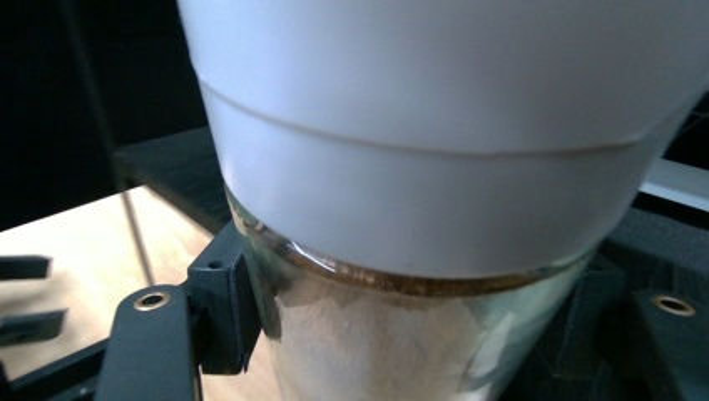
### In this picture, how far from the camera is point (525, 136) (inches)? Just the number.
1.7

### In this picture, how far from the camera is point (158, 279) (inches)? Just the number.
15.2

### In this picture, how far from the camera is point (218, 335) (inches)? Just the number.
3.0

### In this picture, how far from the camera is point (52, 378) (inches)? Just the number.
11.1

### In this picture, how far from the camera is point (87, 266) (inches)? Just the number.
15.7

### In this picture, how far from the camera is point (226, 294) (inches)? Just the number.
2.9

